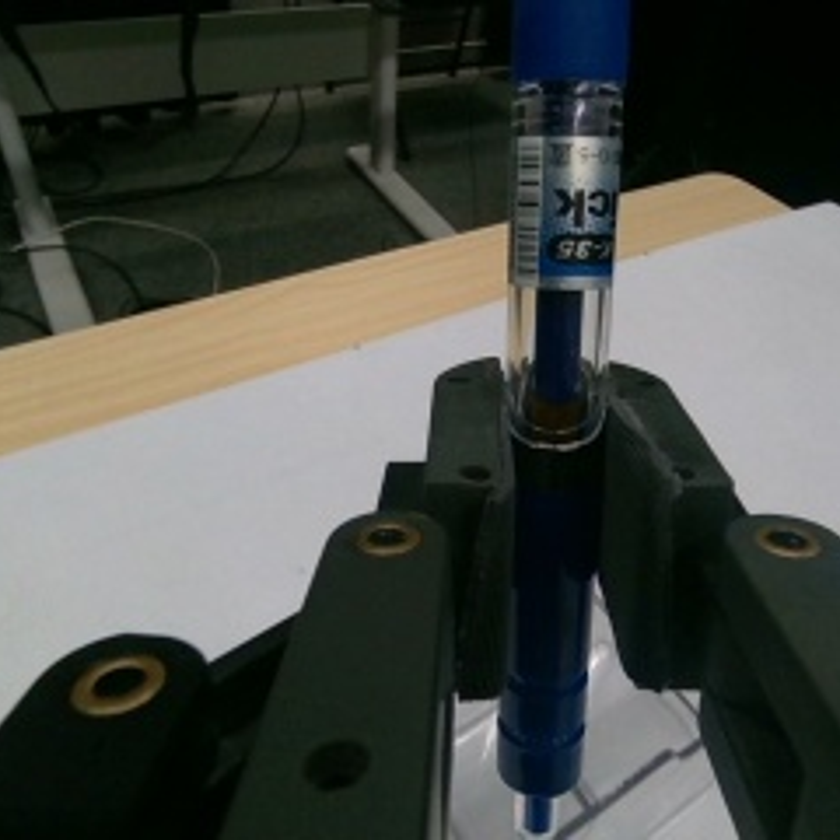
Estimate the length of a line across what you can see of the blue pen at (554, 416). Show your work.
Physical size ≈ 1.2 cm
Endpoints: (510, 414), (600, 419)
Apparent size = √((600 − 510)² + (419 − 414)²) = 90 px
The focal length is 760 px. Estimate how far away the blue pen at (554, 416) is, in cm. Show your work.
Depth = focal length × physical size ÷ apparent size = 760 × 1.2 ÷ 90 = 10.1 cm
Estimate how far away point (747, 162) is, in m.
1.199
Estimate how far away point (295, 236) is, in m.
1.550
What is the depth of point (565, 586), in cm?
10.3
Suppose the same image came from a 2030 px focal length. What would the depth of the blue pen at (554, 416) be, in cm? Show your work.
Depth = focal length × physical size ÷ apparent size = 2030 × 1.2 ÷ 90 = 27.1 cm
